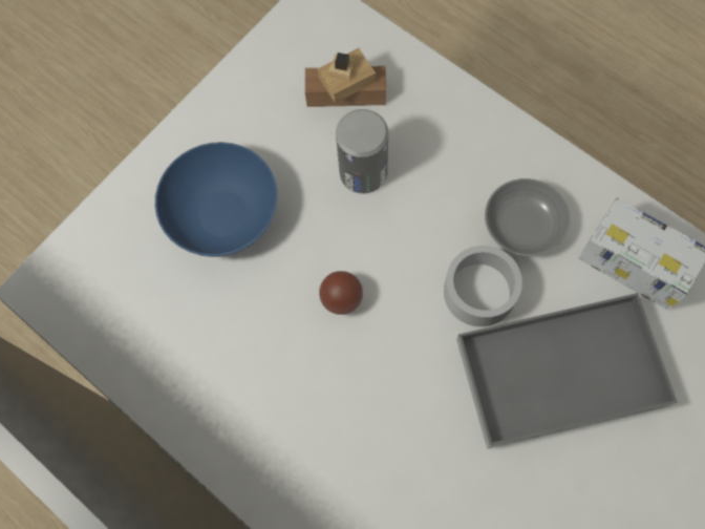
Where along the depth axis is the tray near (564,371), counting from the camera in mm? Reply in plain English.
1080 millimetres or so.
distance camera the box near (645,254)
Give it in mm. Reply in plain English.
Looks like 1055 millimetres.
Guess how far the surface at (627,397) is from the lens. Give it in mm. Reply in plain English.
I'd estimate 1068 millimetres.
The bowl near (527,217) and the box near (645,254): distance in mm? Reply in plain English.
Just about 162 millimetres.
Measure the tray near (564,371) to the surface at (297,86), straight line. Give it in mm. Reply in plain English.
~537 millimetres
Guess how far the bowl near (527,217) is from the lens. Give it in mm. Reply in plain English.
About 1146 millimetres.
